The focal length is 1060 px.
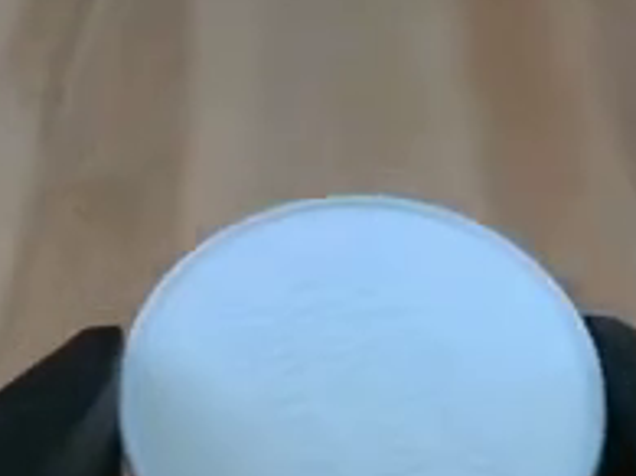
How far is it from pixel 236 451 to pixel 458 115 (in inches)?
9.85

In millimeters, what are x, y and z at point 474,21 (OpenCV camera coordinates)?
(53, -74, 363)

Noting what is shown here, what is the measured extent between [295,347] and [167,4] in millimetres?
297

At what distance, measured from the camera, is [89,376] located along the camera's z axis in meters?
0.092

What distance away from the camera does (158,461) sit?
0.299 feet

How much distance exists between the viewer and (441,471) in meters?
0.092

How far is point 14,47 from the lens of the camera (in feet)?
1.167

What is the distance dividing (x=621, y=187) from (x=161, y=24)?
16.3cm

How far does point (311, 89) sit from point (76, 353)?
0.826ft

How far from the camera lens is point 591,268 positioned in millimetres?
289

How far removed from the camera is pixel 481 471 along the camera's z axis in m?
0.091

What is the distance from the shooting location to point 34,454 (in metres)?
0.076

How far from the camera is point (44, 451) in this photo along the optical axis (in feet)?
0.252

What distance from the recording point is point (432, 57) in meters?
0.351

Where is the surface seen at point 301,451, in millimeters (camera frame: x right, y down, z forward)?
(-2, 18, 92)

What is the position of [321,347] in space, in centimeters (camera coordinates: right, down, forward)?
(0.0, 1.0, 9.6)
